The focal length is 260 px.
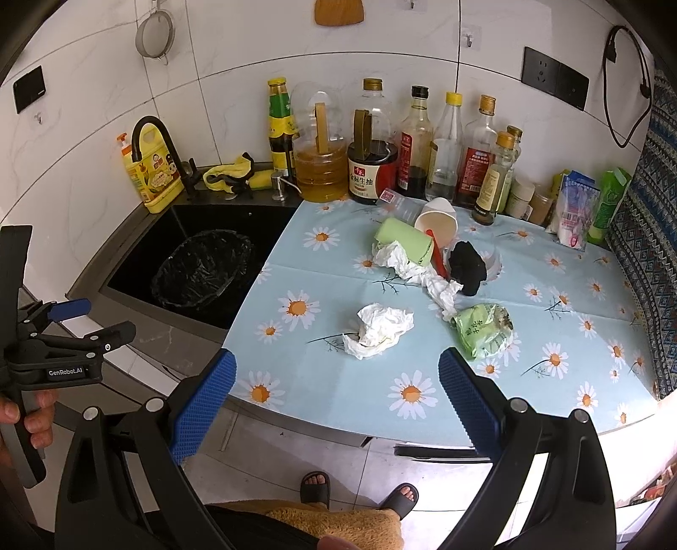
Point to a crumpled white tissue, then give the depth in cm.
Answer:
(381, 330), 29.2 cm

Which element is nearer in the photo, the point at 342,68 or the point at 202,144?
the point at 342,68

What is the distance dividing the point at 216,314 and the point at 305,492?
33.40 inches

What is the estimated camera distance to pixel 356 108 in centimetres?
39.3

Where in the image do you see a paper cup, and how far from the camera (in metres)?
(438, 222), 0.395 metres

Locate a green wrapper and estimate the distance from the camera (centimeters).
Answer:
(482, 330), 30.0 centimeters

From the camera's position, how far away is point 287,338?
0.341 meters

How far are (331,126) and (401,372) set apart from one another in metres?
0.429

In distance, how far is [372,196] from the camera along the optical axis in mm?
504

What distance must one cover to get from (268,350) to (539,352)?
0.396 m

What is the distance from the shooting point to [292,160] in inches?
20.62

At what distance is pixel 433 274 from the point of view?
0.379m

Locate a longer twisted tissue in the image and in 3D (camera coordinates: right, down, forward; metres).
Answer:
(419, 271), at (0.126, -0.014, 0.375)

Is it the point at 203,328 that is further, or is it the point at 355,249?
the point at 355,249

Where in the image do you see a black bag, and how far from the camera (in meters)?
[203,267], 0.634 meters

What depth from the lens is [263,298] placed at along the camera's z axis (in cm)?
38.4

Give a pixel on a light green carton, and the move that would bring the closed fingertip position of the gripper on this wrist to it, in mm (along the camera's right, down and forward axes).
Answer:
[406,241], offset (105, -94, 245)

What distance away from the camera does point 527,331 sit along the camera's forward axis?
1.028 ft

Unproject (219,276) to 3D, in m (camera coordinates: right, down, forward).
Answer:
(-0.309, -0.010, 0.649)

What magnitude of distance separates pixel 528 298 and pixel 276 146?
0.575 metres

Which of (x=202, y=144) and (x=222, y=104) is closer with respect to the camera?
(x=222, y=104)

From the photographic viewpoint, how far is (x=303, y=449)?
94.1 cm

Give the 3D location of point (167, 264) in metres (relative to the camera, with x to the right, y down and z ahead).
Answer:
(-0.409, -0.039, 0.540)
